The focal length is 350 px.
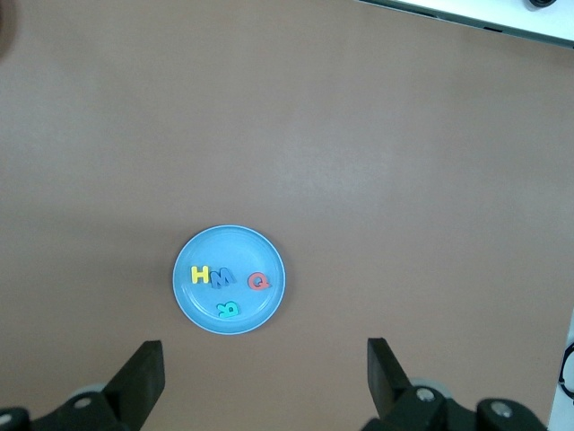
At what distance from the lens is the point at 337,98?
24.77 inches

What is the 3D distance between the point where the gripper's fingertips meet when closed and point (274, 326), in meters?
0.51

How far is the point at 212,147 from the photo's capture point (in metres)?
0.62

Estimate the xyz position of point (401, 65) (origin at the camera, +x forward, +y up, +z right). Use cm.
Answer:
(63.3, 27.8, 20.6)

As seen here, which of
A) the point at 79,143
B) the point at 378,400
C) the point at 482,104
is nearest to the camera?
the point at 378,400

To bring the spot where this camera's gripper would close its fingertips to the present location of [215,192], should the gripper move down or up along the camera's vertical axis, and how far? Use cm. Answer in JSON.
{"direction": "up", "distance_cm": 10.4}

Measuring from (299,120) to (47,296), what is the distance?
55.2cm

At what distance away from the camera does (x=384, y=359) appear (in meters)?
0.13

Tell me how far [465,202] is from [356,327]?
0.32 meters

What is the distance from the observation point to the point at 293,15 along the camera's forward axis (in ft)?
2.02

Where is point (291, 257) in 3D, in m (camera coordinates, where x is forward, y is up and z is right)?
(0.642, -0.074, 0.005)

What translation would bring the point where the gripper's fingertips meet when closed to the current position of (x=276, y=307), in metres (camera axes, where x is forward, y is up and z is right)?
(0.460, -0.103, -0.011)

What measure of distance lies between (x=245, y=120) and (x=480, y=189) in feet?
1.51

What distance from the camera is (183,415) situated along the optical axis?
64.8cm

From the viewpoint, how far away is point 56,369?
62.7 centimetres

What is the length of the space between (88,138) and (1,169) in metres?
0.16

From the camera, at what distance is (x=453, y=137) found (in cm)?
64.8

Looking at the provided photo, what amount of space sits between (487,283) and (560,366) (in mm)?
235

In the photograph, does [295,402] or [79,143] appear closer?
[79,143]

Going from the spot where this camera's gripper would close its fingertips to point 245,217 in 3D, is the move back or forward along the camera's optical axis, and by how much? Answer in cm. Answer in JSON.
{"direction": "forward", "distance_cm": 46.8}

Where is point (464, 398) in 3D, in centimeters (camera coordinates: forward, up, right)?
(68.4, -36.0, 34.8)

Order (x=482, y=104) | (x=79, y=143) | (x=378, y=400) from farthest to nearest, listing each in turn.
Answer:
(x=482, y=104)
(x=79, y=143)
(x=378, y=400)

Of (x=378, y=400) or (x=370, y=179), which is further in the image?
(x=370, y=179)

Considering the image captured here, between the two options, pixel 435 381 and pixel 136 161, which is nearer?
pixel 136 161

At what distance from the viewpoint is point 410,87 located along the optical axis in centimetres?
63.7

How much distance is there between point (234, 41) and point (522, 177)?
595 mm

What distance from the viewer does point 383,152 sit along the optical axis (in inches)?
25.23
